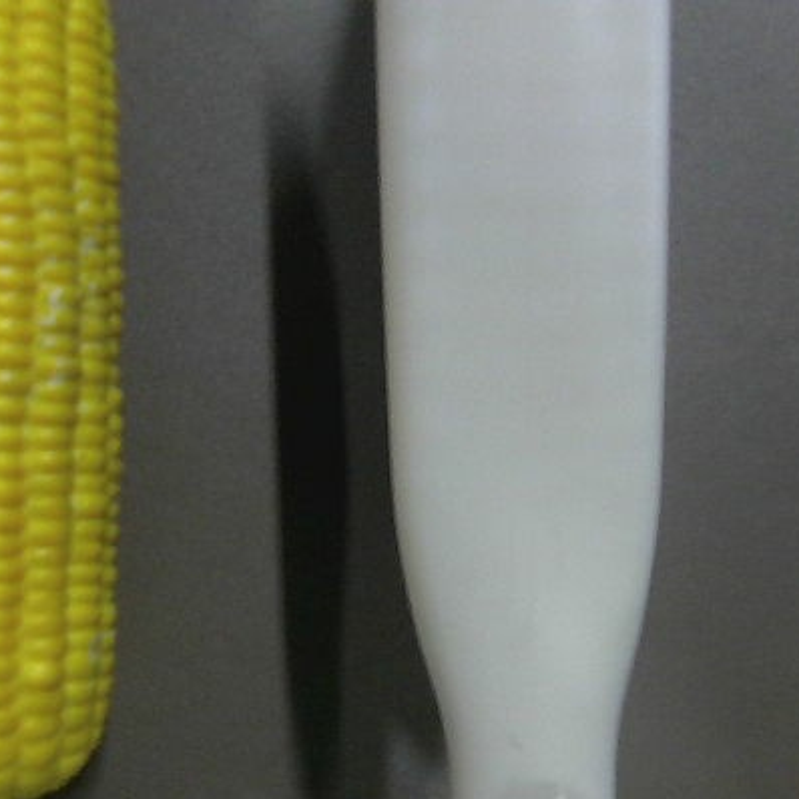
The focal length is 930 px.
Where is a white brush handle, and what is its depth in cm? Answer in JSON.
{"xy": [524, 109], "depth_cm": 11.5}
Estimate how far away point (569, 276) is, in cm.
11.8
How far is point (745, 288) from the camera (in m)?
0.202
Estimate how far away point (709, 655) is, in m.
0.211
